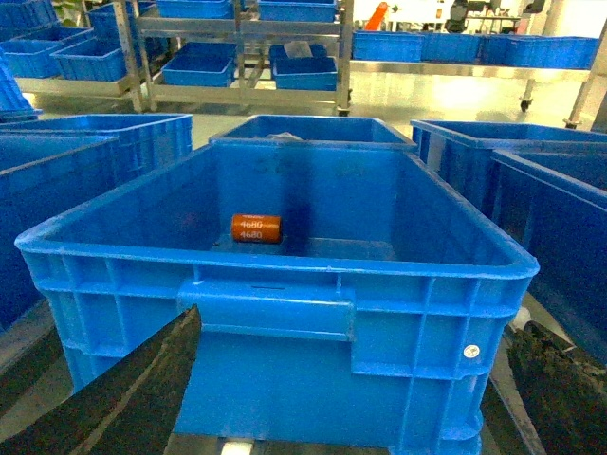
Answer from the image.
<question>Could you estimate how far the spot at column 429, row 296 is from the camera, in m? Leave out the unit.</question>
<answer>0.220</answer>
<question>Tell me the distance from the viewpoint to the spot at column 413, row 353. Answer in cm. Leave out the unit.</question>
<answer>23.8</answer>
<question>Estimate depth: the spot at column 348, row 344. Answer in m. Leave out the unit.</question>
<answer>0.237</answer>
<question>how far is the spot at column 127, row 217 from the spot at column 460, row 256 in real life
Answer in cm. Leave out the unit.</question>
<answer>29.8</answer>
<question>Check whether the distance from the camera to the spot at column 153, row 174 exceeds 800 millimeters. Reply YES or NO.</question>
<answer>NO</answer>
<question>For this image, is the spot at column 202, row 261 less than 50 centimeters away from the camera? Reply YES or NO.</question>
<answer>YES</answer>
